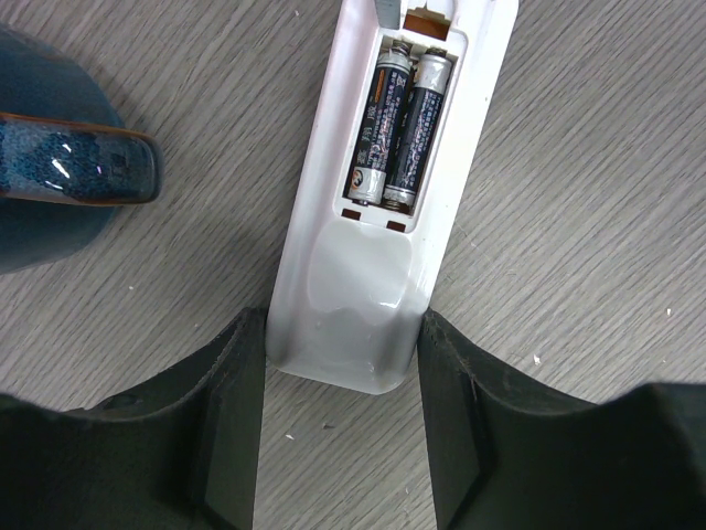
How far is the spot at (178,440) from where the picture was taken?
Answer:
6.7 cm
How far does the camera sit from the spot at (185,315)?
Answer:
15.1 cm
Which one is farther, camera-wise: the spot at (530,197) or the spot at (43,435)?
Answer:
the spot at (530,197)
